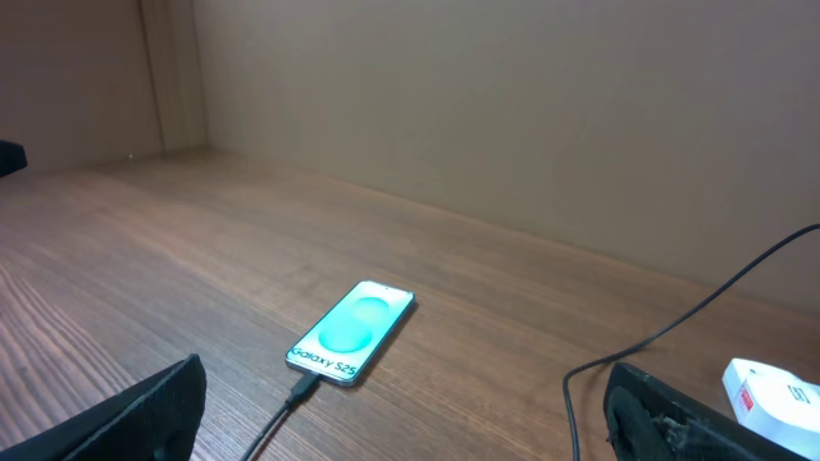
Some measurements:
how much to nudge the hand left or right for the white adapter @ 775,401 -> Right 27.9 centimeters.
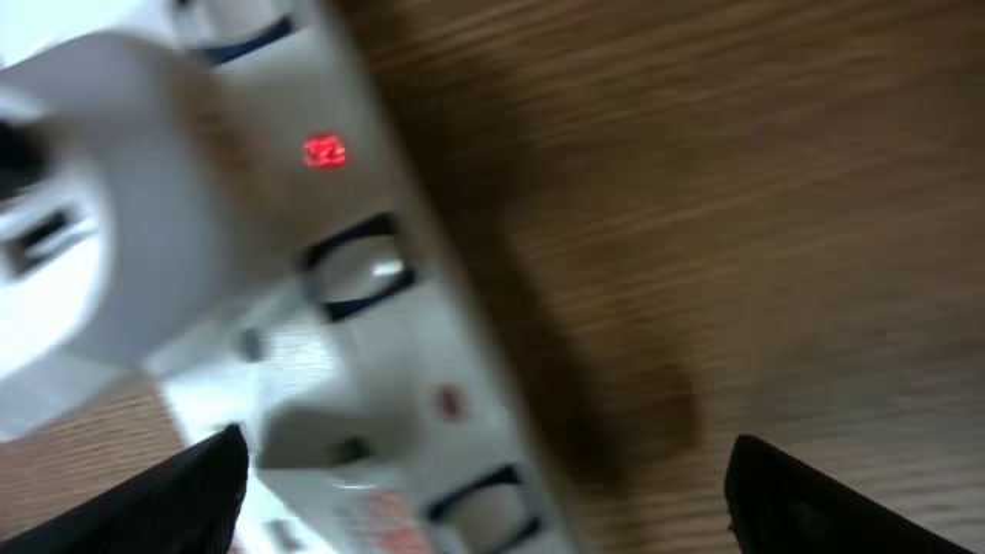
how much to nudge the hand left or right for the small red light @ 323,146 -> Left 3.1 centimeters.
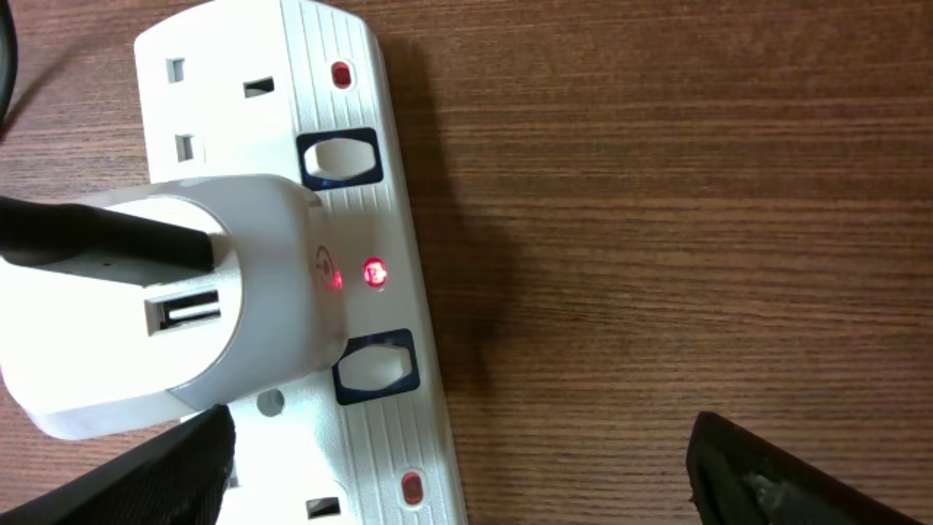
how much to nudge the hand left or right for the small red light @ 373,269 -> Left 2.2 centimeters.
